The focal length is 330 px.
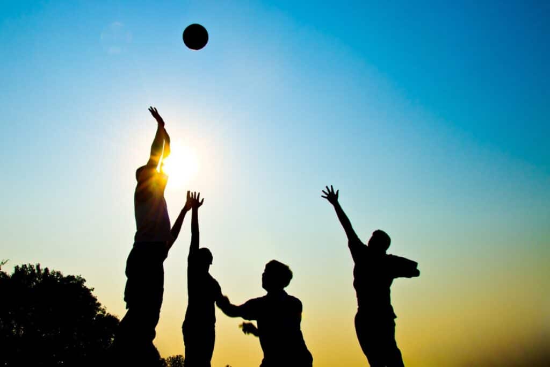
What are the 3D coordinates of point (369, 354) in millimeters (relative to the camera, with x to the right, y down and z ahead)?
(1229, 2227, 4352)

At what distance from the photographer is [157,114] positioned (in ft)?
17.0

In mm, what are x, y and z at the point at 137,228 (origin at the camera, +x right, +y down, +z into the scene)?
(-1819, 589, 4406)

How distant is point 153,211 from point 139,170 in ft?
2.20

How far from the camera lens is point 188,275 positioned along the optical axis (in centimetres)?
463

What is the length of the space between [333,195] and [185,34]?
549 centimetres

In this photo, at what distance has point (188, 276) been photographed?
4629 millimetres

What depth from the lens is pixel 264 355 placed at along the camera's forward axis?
369 cm

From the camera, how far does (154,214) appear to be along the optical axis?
445 cm

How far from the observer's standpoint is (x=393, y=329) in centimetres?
429

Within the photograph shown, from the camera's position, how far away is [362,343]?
443 centimetres

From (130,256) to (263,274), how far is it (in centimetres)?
171

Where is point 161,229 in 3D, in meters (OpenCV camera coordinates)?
(-1.50, 0.61, 4.43)

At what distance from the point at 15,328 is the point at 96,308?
761cm

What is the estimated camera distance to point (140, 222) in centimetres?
439

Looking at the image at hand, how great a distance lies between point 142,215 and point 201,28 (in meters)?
5.36

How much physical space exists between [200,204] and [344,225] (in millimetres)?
2457

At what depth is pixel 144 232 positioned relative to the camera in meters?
4.33
